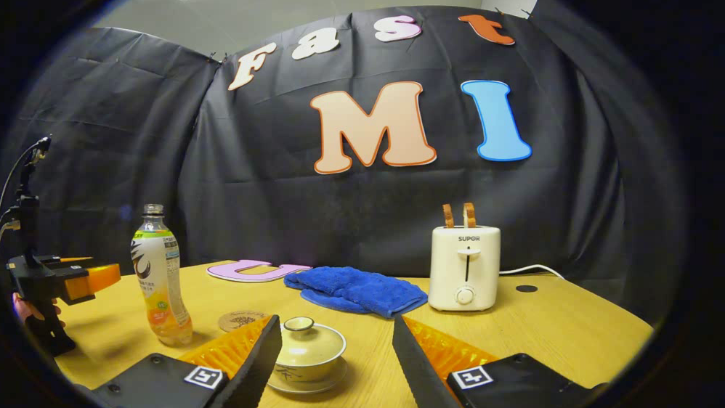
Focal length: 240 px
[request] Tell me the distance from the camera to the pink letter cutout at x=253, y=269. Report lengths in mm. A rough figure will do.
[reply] The pink letter cutout at x=253, y=269 sits about 746 millimeters away.
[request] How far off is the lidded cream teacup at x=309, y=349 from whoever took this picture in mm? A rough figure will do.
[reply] Estimated at 170 millimeters.
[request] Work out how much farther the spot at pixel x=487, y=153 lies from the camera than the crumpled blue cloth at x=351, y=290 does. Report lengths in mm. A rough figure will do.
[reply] The spot at pixel x=487, y=153 is 158 millimeters farther back.
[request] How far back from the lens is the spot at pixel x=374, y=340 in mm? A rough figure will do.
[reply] The depth is 298 millimeters.
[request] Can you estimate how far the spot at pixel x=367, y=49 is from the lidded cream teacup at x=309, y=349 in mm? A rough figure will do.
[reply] It's about 1046 millimeters.
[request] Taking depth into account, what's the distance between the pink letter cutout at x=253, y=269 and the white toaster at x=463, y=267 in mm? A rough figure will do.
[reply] Somewhere around 697 millimeters.
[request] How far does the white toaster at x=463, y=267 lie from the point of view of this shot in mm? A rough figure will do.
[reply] 380 millimeters from the camera.
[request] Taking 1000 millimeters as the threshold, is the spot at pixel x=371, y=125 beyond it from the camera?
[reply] No.
